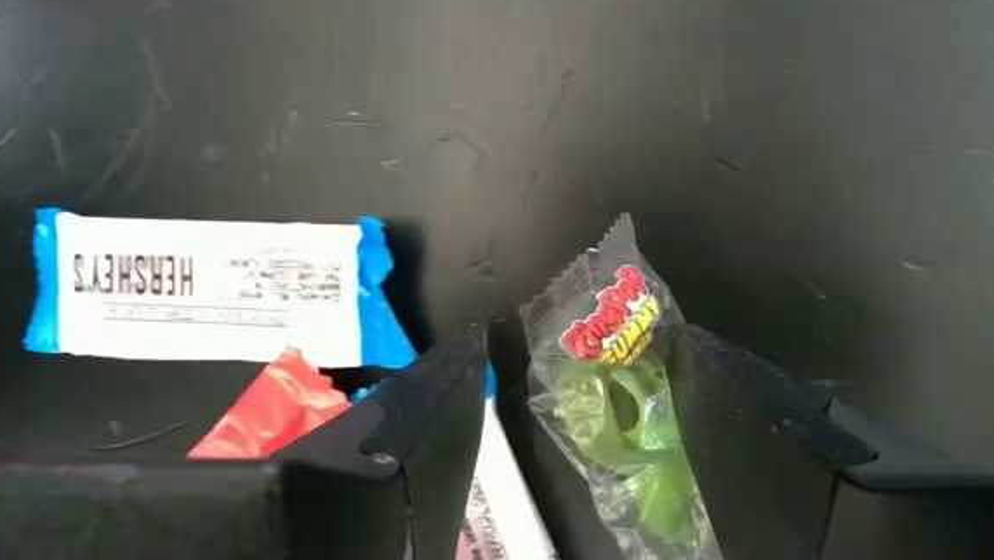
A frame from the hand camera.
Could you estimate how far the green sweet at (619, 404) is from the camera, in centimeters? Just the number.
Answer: 11.0
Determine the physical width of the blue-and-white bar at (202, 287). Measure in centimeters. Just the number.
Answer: 3.2
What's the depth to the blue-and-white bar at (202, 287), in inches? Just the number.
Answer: 5.0
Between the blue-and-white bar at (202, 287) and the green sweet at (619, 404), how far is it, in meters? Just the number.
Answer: 0.096
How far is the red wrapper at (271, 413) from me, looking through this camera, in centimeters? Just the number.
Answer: 12.1
